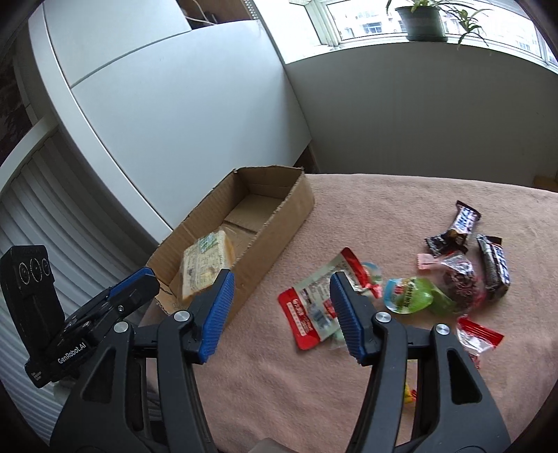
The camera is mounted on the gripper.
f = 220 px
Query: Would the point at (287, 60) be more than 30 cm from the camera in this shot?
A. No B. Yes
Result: B
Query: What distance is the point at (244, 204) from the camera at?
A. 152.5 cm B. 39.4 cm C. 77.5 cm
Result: B
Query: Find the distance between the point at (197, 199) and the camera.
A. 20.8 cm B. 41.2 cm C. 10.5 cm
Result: B
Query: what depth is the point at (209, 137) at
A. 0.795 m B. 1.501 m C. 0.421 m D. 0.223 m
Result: C
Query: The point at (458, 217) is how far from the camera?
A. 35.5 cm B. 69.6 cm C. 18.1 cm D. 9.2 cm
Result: C
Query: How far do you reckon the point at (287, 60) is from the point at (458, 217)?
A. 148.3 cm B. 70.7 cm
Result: B
